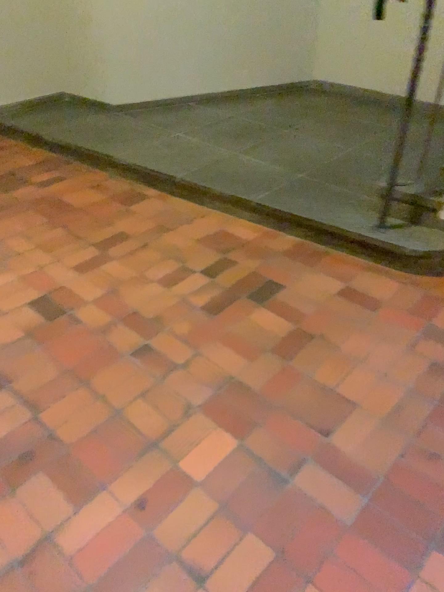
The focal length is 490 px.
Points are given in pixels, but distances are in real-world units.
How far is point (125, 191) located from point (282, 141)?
119cm

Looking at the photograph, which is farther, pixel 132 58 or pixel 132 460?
pixel 132 58

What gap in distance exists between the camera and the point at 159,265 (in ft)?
8.18

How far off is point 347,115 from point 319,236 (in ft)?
5.95

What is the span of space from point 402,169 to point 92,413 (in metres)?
2.17

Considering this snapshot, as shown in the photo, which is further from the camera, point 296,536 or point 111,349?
point 111,349

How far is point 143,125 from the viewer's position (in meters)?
3.79

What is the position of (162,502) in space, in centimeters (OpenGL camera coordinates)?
(-18, -63, -147)

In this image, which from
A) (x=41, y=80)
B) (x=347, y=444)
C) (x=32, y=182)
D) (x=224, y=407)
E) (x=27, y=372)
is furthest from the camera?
(x=41, y=80)

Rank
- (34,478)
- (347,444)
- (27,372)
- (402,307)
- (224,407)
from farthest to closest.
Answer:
(402,307), (27,372), (224,407), (347,444), (34,478)

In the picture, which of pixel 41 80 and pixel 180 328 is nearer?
pixel 180 328

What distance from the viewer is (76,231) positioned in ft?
9.12

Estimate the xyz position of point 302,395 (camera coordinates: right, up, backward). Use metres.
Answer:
(0.30, -0.39, -1.80)

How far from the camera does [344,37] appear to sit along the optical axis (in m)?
4.17

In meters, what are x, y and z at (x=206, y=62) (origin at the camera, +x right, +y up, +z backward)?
(-0.13, 1.89, -4.08)

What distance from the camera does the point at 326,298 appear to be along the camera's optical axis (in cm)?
226

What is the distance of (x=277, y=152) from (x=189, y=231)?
0.98 metres

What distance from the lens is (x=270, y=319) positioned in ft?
7.04

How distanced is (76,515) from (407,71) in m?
4.02

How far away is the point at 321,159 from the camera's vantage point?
10.6 feet

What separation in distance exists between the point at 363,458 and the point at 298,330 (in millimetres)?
632

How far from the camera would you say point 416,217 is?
249 cm

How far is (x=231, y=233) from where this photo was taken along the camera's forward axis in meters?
2.75
